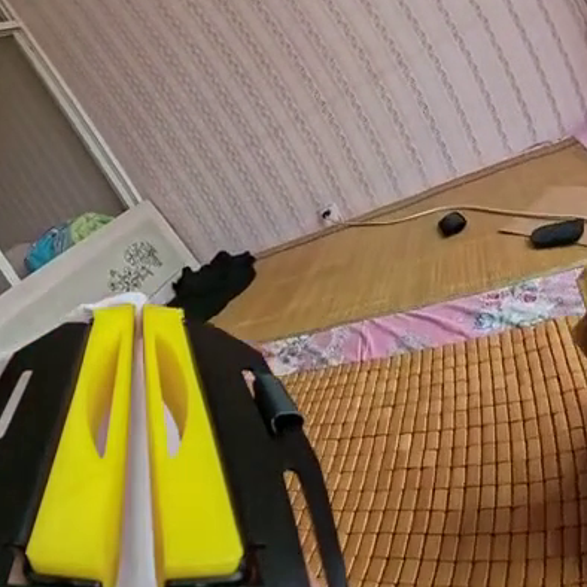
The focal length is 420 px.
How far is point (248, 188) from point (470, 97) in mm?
1035

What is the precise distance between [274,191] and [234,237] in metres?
0.331

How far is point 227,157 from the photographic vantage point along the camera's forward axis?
1.862 meters

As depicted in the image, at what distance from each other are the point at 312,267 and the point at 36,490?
1549mm

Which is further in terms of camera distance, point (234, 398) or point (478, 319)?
point (478, 319)

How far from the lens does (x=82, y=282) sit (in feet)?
5.548

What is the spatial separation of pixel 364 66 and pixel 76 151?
1.506 meters

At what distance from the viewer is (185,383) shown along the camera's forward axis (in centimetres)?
8.5

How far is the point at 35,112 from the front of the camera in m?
1.773

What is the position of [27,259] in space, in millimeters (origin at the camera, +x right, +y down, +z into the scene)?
(-1236, -171, 1681)

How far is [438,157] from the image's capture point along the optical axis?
1651 millimetres

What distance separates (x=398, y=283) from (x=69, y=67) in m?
1.860

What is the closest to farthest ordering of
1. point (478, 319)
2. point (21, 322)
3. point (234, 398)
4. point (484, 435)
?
point (234, 398), point (484, 435), point (478, 319), point (21, 322)

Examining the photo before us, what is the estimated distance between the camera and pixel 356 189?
5.934 feet

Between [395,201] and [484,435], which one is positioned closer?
[484,435]

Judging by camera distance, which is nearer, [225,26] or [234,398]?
[234,398]

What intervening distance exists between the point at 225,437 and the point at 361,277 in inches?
49.68

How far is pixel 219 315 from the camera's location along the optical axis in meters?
1.606

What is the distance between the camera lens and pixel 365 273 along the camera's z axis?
4.374ft

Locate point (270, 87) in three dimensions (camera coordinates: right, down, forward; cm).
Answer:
(-4.9, -84.8, 164.7)

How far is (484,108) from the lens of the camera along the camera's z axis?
1510 mm

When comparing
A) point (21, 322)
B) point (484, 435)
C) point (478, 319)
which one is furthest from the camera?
point (21, 322)

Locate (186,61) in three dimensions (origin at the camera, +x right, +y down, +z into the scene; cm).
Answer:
(-39.9, -102.5, 164.9)
